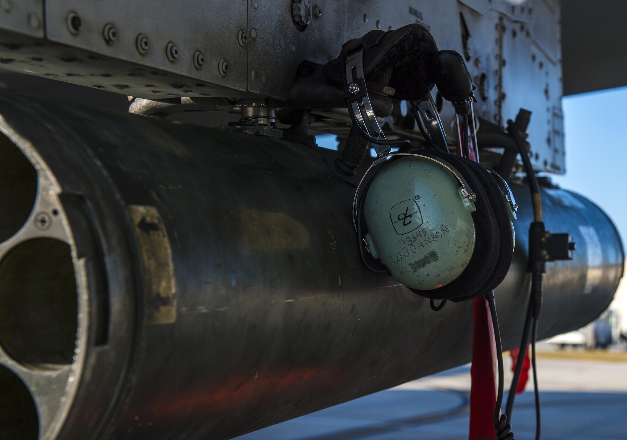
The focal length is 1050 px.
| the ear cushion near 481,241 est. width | 74mm. |
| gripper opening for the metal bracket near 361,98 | 17mm. |
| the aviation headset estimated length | 217mm. |
